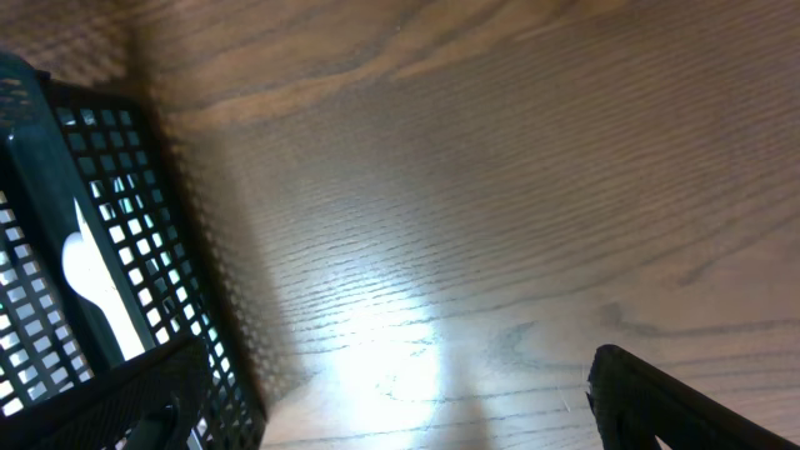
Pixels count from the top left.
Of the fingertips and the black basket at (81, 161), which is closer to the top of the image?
The black basket at (81, 161).
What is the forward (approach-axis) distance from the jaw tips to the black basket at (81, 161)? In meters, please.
About 0.114 m.
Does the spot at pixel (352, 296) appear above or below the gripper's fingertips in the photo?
Above.
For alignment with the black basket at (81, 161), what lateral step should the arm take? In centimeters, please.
15.1 cm to the left.
